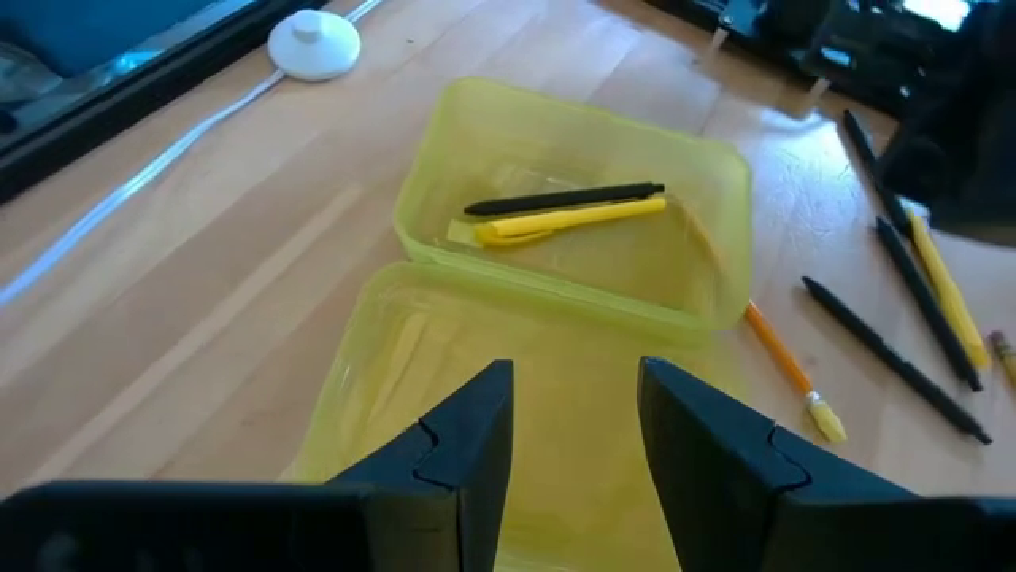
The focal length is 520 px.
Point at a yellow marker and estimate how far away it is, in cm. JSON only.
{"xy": [950, 296], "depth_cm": 37.4}
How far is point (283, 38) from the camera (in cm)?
39.6
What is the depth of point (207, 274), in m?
0.305
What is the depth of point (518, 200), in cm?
35.3
